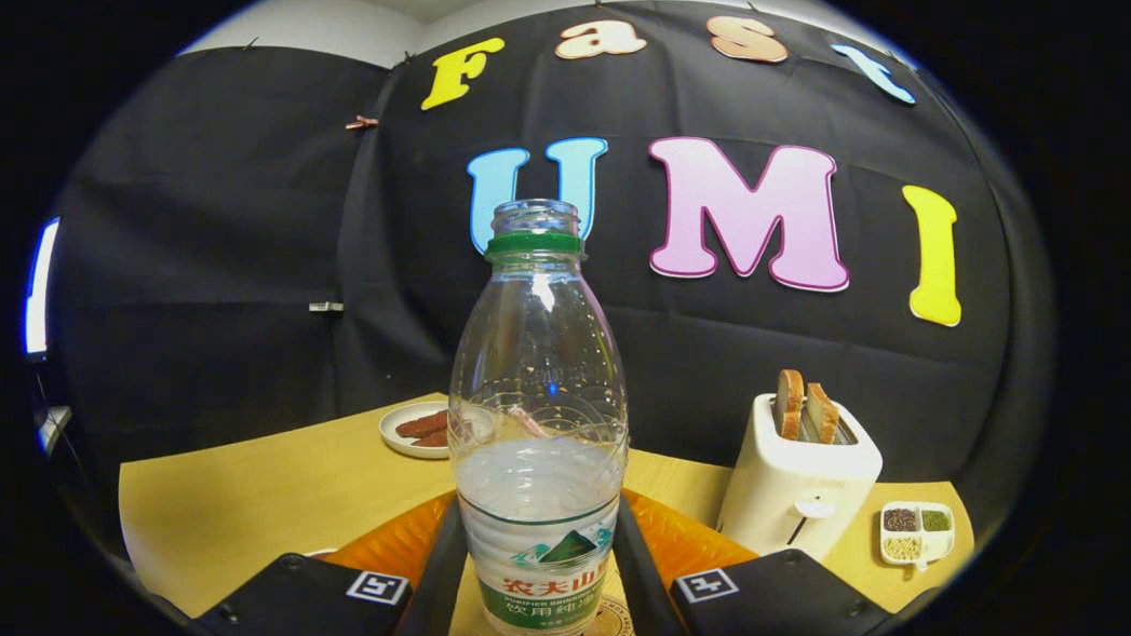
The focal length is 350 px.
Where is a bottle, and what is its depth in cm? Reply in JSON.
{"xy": [536, 398], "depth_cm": 9.6}
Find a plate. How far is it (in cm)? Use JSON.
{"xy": [430, 407], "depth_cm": 66.6}
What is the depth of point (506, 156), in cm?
67.7
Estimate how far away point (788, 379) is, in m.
0.28
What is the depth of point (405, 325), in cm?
90.6
